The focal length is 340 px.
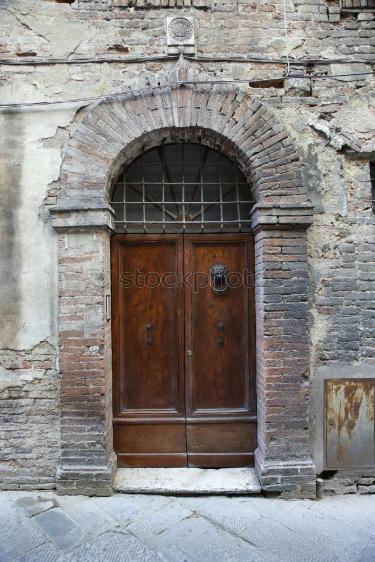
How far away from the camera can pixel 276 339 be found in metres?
3.13

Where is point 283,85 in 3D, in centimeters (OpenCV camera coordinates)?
(92, -188, 328)

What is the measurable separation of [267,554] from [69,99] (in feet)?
13.5

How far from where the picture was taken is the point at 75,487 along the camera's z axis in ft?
10.1

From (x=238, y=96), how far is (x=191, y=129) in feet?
1.73

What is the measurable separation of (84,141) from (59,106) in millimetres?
442

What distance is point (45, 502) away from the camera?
9.87 feet

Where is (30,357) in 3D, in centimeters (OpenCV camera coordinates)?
(-147, 72, 321)

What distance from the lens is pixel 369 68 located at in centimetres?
330

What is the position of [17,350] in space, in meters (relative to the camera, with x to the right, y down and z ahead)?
(-1.60, 0.66, 3.21)

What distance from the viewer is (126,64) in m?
3.22

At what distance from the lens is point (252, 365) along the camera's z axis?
345 cm

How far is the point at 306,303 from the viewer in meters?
3.14

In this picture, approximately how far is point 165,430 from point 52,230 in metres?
2.25

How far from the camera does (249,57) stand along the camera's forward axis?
3.24 metres

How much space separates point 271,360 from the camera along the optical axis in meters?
3.13

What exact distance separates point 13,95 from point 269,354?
11.2 ft

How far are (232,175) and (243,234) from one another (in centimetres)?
63
